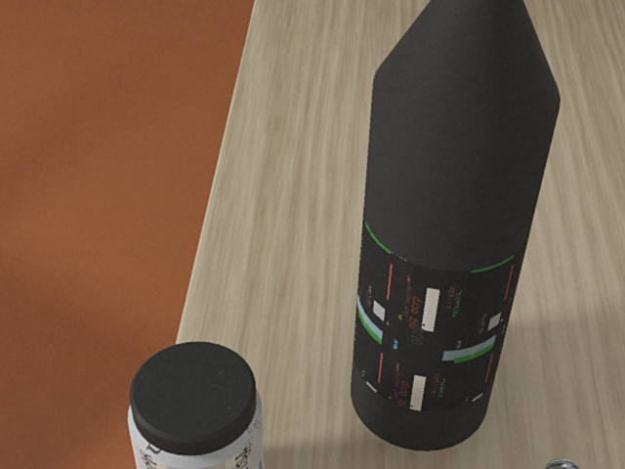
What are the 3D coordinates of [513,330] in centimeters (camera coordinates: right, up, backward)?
(13.7, -6.6, -64.1)

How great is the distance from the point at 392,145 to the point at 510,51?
68 mm

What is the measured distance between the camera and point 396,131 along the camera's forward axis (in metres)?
0.42

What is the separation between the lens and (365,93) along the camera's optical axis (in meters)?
0.84

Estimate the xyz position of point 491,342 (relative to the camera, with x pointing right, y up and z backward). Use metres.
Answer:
(0.099, -0.059, -0.517)

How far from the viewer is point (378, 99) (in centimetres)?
43.3

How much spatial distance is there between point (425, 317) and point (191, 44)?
204.4 cm

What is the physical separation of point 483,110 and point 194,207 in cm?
159.0

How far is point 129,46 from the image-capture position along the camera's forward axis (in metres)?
2.41

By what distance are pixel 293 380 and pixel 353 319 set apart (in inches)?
2.64

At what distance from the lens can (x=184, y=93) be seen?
226.6 centimetres

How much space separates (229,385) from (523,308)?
0.27m

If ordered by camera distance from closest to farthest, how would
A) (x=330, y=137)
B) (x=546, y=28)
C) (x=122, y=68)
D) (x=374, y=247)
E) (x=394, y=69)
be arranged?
(x=394, y=69)
(x=374, y=247)
(x=330, y=137)
(x=546, y=28)
(x=122, y=68)

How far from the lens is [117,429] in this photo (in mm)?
1556

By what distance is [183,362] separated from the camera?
47.5cm

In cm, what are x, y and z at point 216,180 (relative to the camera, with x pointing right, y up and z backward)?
(-7.7, 4.3, -75.2)

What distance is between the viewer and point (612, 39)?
0.92 metres

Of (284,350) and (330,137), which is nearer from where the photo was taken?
(284,350)

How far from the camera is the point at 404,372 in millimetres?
524

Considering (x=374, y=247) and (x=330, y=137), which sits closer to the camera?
(x=374, y=247)

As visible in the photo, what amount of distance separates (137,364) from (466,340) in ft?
4.04

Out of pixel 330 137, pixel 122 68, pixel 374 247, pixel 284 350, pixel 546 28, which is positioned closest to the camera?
pixel 374 247
